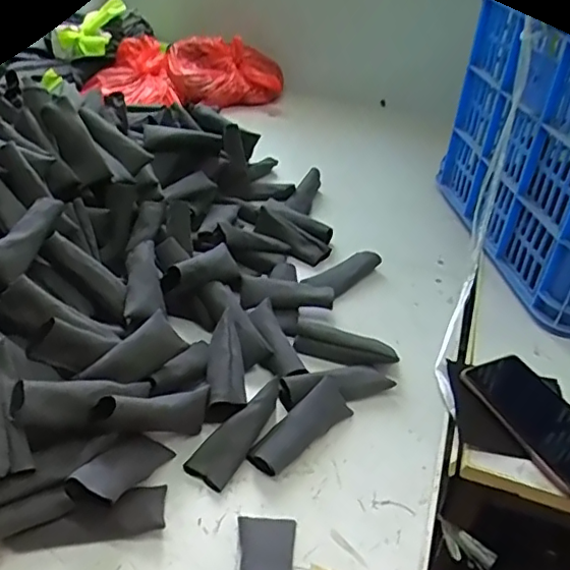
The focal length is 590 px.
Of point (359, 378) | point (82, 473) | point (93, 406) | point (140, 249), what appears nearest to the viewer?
point (82, 473)

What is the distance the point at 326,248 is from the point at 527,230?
241mm

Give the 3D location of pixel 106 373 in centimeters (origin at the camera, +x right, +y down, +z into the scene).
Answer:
(-14.9, 7.3, 48.8)

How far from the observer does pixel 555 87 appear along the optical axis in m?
0.629

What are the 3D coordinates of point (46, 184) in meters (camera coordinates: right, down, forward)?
(-0.252, -0.106, 0.619)

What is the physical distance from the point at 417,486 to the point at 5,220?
460 millimetres

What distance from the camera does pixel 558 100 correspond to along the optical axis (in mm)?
626

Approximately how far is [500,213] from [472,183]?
8.4 cm

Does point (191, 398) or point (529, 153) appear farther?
point (529, 153)

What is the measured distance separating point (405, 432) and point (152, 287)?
29.0 cm

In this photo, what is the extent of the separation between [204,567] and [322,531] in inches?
3.67

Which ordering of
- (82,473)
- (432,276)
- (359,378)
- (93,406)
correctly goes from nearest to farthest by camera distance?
(82,473) < (93,406) < (359,378) < (432,276)

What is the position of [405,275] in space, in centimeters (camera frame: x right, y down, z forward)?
(15.0, -1.2, 73.0)

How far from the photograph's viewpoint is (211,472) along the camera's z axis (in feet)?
1.563

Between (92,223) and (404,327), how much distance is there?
1.222 feet

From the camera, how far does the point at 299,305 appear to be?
65.8 cm

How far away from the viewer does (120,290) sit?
0.596 m

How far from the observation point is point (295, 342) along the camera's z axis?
0.615 m

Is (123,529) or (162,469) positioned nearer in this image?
(123,529)

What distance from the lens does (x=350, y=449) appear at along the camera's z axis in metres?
0.522

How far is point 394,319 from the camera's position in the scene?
0.668m

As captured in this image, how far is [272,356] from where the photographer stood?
0.578m

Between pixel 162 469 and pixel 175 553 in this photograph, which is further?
pixel 162 469
